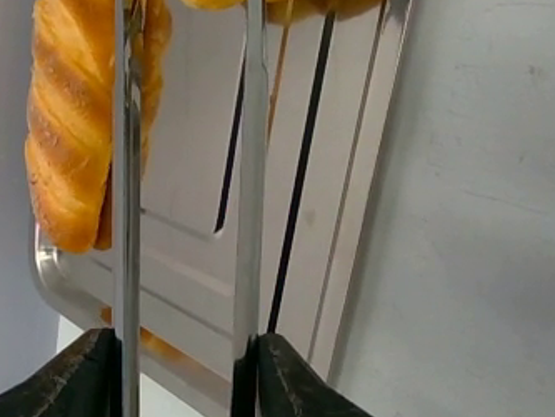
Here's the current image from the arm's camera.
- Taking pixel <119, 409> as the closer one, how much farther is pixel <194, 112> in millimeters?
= 200
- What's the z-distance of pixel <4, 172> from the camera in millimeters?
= 438
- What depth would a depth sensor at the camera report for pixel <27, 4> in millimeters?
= 420
